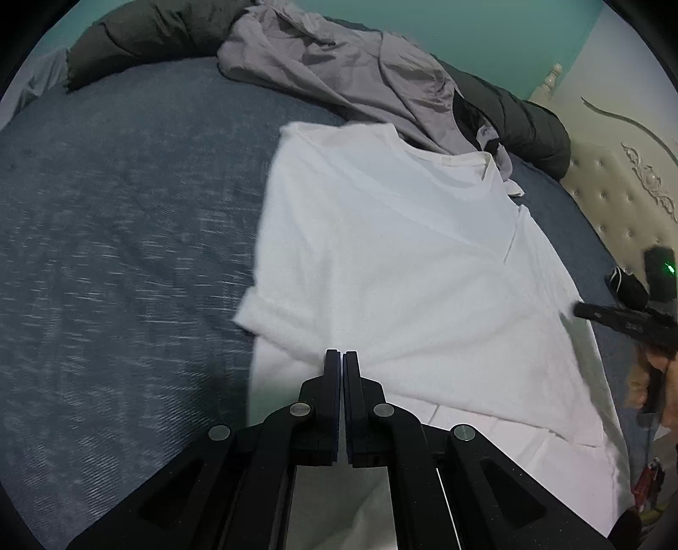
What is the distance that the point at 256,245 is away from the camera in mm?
151

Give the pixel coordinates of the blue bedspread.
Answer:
(106, 253)

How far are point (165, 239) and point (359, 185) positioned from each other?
0.157 m

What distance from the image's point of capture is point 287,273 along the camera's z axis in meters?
0.140

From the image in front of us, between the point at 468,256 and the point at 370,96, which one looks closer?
the point at 468,256

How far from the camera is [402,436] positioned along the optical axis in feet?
0.206

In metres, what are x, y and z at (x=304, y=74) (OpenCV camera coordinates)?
(-0.052, -0.320, 0.290)

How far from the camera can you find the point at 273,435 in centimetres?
6.3

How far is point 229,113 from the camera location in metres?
0.237

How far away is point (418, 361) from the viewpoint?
5.60 inches

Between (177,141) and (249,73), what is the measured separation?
23.7cm

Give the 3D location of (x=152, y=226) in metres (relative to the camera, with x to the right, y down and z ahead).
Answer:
(-0.118, -0.039, 0.132)

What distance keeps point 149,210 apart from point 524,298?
1.085 ft

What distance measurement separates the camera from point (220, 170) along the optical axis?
7.04 inches

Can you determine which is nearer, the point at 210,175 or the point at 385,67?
the point at 210,175

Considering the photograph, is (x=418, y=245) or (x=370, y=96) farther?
(x=370, y=96)

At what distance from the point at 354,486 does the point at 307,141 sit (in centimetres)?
26.7

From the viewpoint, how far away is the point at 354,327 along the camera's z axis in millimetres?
140
